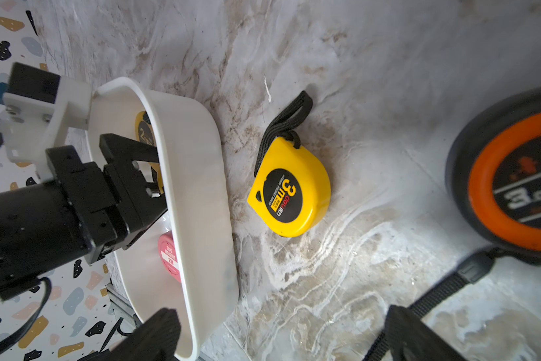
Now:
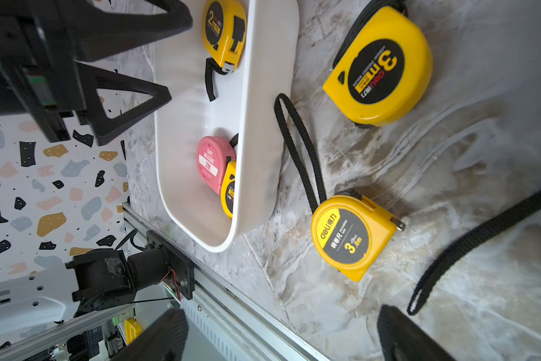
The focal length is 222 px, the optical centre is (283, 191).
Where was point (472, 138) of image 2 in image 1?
[378, 238]
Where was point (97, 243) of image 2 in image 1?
[86, 334]
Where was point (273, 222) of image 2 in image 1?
[242, 306]
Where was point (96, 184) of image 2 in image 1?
[75, 275]
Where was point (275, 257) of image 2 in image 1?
[252, 339]
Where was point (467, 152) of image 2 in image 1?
[377, 249]
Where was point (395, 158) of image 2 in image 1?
[325, 252]
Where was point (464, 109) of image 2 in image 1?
[365, 213]
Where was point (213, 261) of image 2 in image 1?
hidden
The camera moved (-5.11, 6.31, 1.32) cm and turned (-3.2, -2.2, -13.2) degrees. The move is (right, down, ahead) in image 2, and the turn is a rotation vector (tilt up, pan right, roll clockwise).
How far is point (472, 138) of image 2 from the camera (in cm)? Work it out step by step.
Match in image 1: (378, 238)
Lens distortion: small
Corrected for the turn = (378, 238) rotated by (3.2, 2.2, 13.2) degrees = (375, 247)
Disparity in y = 247 - 138 = 109 px
Pixels from centre = 247 - 191 = 56 px
Depth = (focal length × move down - pixels from centre × move ahead) / disparity = (222 × 6.31 - 56 × 1.32) / 109 = (1400.82 - 73.92) / 109 = 1326.9 / 109 = 12.2 cm
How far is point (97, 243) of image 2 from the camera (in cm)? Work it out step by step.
Match in image 1: (86, 334)
Lens distortion: small, but non-square pixels can throw off triangulation
Depth ≈ 62.7 cm
